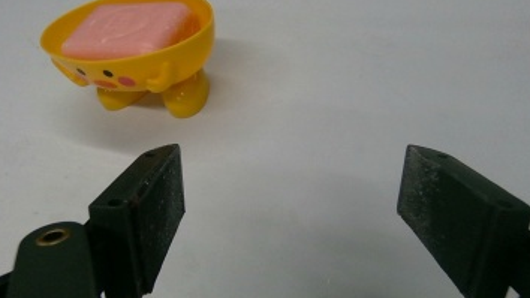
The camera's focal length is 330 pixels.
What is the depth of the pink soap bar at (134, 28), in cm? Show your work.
Actual size ≈ 8.1 cm
Edges: (71, 35), (196, 23)
Size in pixels = √((196 − 71)² + (35 − 23)²) = 126 px
Depth = focal length × actual size / size in pixels = 330 × 8.1 / 126 = 21.2 cm
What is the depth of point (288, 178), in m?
0.18
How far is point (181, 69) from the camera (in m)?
0.19
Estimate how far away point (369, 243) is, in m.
0.15
